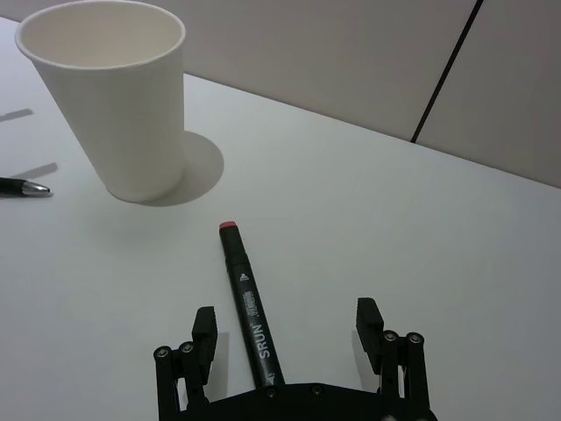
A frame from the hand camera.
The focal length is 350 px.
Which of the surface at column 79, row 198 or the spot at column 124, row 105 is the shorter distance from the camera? The spot at column 124, row 105 is nearer the lens.
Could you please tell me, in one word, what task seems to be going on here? Grasping
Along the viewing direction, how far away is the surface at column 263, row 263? About 246 millimetres from the camera.
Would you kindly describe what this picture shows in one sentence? A black two-fingered gripper is over a white table with a black marker that has a red end, a white cup, and part of a black pen with a silver tip.
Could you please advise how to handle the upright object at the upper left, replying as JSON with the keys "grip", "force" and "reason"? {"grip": "hold it by opposite sides", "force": "gentle", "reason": "its thin walls could be crushed or it could tip over"}
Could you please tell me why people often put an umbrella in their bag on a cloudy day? They want to stay dry in case it rains.
